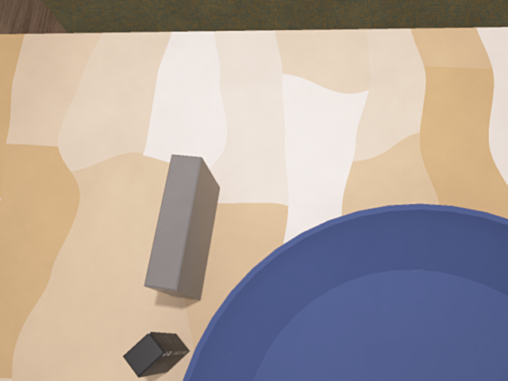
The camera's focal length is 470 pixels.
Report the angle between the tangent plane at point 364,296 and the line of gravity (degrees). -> 90 degrees
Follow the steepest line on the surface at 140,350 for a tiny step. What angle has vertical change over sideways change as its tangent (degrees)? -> 0 degrees
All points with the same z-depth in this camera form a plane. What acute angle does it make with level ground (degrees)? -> 19 degrees
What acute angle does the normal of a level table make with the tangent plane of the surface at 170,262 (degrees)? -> 90 degrees
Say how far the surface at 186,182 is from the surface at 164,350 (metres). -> 0.086 m
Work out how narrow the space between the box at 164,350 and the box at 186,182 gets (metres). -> 0.021 m
